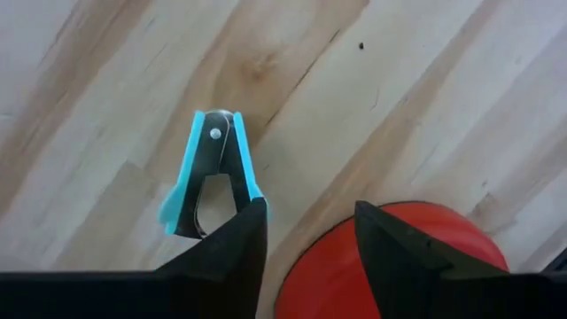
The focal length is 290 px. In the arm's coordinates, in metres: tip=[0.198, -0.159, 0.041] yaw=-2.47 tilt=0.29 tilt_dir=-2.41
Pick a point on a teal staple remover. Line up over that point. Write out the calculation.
Teal staple remover: pixel (217, 151)
Where the gripper would land: (284, 176)
Gap right in the picture ≈ -0.032 m
Gap up in the picture ≈ 0.021 m
Picture right, in the arm's axes = (cos(yaw), sin(yaw)) = (cos(-2.47), sin(-2.47)) = (-0.783, -0.622)
Picture up, in the arm's axes = (-sin(yaw), cos(yaw)) = (0.622, -0.783)
Move = gap right × picture right + gap up × picture up = -0.032 × (-0.783, -0.622) + 0.021 × (0.622, -0.783) = (0.038, 0.003) m
Target = tip + move = (0.198, -0.159) + (0.038, 0.003) = (0.236, -0.156) m
Distance to move = √(0.038² + 0.003²) = 0.038 m
Lined up to begin with (within 0.02 m)? 0.038 ≥ 0.02, so no
